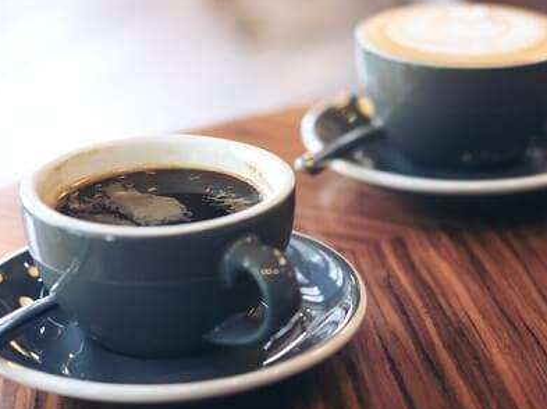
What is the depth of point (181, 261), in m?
0.381
